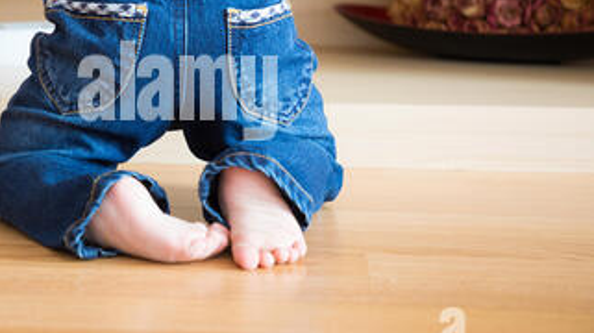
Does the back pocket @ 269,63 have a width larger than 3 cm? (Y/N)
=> Y
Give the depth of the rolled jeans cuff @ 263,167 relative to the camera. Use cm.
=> 108.3 cm
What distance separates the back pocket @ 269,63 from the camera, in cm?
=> 110.2 cm
